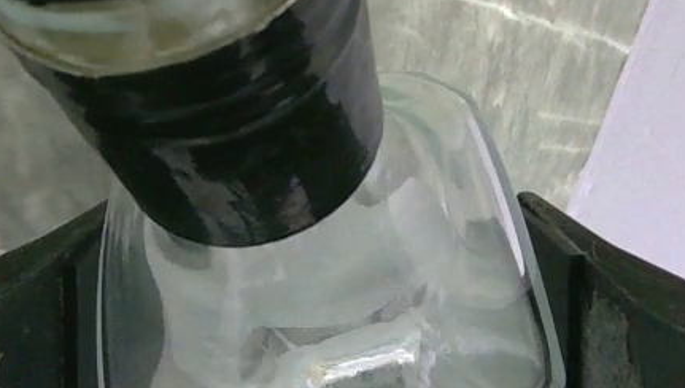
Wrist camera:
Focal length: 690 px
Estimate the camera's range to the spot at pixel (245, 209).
Approximately 8.7 centimetres.

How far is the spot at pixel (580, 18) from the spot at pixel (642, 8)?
Approximately 7.6 centimetres.

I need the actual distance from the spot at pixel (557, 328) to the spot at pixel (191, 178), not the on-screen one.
Approximately 6.1 centimetres.

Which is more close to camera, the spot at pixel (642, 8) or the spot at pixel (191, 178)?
The spot at pixel (191, 178).

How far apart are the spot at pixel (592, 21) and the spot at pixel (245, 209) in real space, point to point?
Approximately 27.6 centimetres.

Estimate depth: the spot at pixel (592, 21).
Approximately 31.5 centimetres.

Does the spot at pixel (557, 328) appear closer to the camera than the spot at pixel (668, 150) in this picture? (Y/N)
Y.

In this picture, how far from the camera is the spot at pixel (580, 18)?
Approximately 30.4 centimetres.

